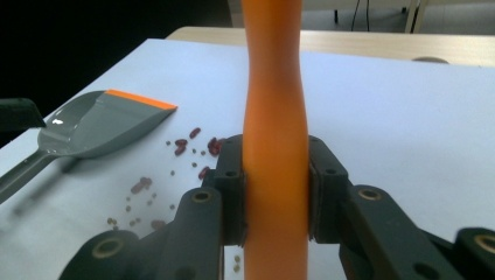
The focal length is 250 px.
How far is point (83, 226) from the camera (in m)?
0.269
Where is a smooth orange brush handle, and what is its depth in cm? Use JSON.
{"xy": [276, 158], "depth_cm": 8.0}
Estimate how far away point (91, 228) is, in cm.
26.6
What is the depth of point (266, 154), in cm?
8.1
